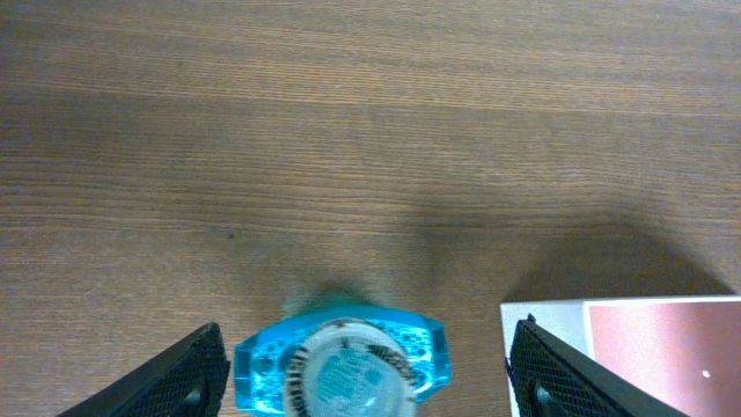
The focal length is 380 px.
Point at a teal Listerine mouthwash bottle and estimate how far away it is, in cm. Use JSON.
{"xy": [351, 360], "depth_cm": 8.7}
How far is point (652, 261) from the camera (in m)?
0.287
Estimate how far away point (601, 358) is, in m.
0.264
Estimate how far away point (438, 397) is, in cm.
24.9
